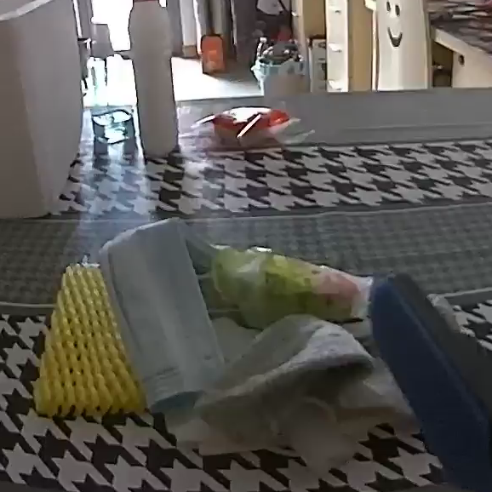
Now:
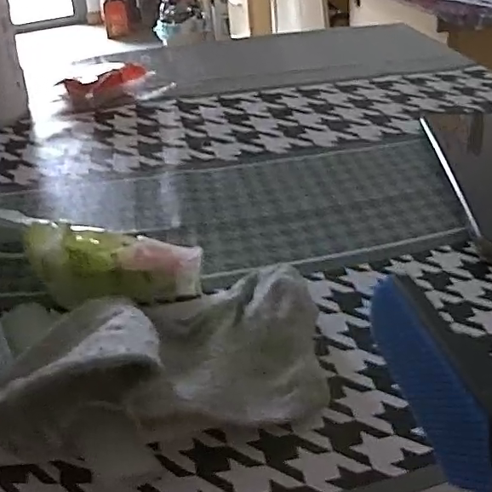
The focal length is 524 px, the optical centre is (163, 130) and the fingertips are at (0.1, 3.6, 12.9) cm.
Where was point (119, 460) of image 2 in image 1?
[324, 446]
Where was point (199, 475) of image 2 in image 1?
[375, 460]
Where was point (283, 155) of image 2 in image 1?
[418, 204]
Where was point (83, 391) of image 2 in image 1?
[301, 388]
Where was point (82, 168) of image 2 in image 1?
[242, 203]
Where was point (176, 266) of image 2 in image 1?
[354, 293]
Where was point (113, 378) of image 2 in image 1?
[329, 377]
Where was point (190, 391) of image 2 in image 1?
[382, 390]
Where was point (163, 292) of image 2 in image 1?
[340, 314]
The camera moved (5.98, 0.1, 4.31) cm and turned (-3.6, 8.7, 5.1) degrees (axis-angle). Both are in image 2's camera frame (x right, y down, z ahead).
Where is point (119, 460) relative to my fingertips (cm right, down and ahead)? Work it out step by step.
Match in image 1: (324, 446)
Lens distortion: too large to triangulate
Depth by eye: about 14.5 cm
Right of the camera: about -1.4 cm
Down from the camera: about 10.7 cm
From the fingertips = (right, down, depth) - fingertips = (-1.4, 10.7, 14.5) - (0.1, 3.6, 12.9) = (-1.5, 7.1, 1.6) cm
Would closing now pinch that exact spot? no
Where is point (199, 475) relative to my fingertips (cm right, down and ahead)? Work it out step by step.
Match in image 1: (375, 460)
Lens distortion: too large to triangulate
Depth by eye: about 15.1 cm
Right of the camera: about 1.2 cm
Down from the camera: about 11.8 cm
From the fingertips = (right, down, depth) - fingertips = (1.2, 11.8, 15.1) - (0.1, 3.6, 12.9) = (1.1, 8.2, 2.2) cm
Would closing now pinch that exact spot? no
